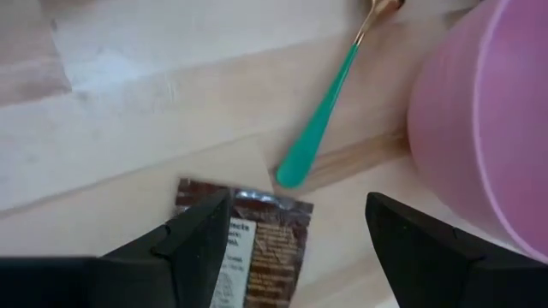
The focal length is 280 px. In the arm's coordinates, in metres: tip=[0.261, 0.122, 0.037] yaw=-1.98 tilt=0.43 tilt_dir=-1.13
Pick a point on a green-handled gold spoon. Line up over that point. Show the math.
Green-handled gold spoon: pixel (295, 166)
Spot straight below the gripper: (265, 183)
Gap right in the picture ≈ 0.018 m
Gap up in the picture ≈ 0.010 m
Picture right, in the arm's axes = (cos(yaw), sin(yaw)) = (cos(-1.98), sin(-1.98)) = (-0.398, -0.917)
Picture up, in the arm's axes = (-sin(yaw), cos(yaw)) = (0.917, -0.398)
Move = gap right · picture right + gap up · picture up = 0.018 · (-0.398, -0.917) + 0.010 · (0.917, -0.398) = (0.002, -0.020) m
Target = tip + move = (0.261, 0.122) + (0.002, -0.020) = (0.263, 0.102) m
Length of the move = √(0.002² + (-0.020)²) = 0.02010 m
Lined up before moving (within 0.02 m)? 0.02010 ≥ 0.02, so no
